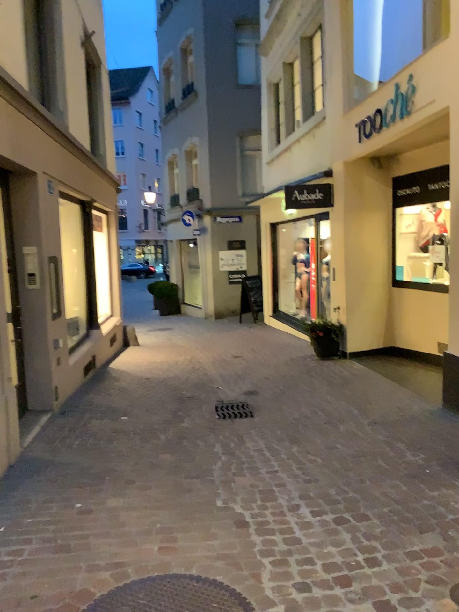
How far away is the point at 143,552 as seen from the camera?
8.12ft

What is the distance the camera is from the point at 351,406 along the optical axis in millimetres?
4727

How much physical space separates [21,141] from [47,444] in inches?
101

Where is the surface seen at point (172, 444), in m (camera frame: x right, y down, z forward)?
(-0.45, 1.15, 4.02)

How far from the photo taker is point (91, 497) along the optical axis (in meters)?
3.09

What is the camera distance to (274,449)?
12.7 ft

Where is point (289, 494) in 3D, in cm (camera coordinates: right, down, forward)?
(37, 119, 309)

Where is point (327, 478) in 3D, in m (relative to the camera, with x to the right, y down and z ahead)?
(0.64, 1.16, 3.30)

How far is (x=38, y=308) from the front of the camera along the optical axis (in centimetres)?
419

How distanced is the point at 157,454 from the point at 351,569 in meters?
1.86

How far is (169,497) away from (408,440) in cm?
191

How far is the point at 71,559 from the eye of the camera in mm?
2420

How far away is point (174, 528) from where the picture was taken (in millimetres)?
2705

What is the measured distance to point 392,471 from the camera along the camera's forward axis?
3.36 meters

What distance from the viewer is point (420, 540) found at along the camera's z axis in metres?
2.51

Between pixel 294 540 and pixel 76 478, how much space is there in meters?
1.57
